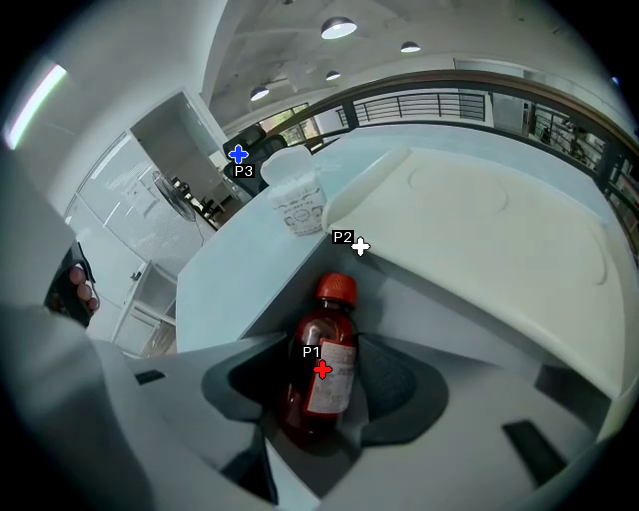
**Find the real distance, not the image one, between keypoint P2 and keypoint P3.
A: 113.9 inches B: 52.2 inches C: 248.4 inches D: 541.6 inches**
B

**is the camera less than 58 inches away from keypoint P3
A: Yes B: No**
A

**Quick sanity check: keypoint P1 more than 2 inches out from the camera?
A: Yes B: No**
A

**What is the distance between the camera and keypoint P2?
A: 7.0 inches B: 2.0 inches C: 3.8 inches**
C

